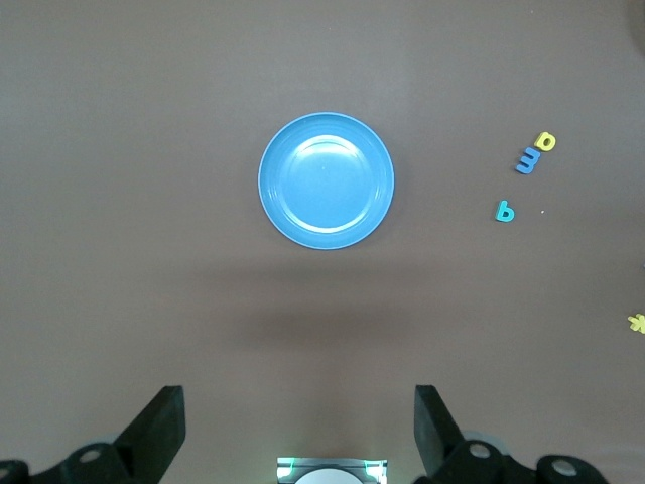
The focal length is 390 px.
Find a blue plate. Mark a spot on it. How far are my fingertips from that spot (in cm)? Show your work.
Where the fingertips would meet: at (301, 394), depth: about 16.4 cm
Blue plate: at (326, 178), depth: about 58.5 cm
Ahead = object depth - fingertip depth = 58.5 - 16.4 = 42.1 cm
Right of the fingertips: about 1.1 cm
Down from the fingertips: about -16.3 cm
Distance = sqrt(ahead^2 + right^2 + down^2) = sqrt(42.1^2 + 1.1^2 + (-16.3)^2) = 45.2 cm
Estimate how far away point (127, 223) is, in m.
0.601
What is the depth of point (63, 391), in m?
0.655
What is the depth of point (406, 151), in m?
0.584
